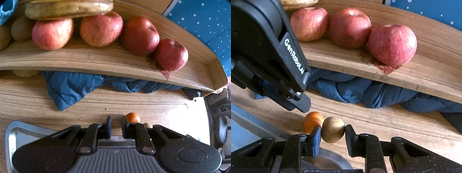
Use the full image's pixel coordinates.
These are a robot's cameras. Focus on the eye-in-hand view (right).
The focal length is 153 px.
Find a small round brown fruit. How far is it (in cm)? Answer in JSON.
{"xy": [332, 129], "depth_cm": 14.1}
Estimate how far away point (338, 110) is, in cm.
22.9
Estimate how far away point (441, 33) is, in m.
0.204
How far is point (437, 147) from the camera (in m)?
0.177
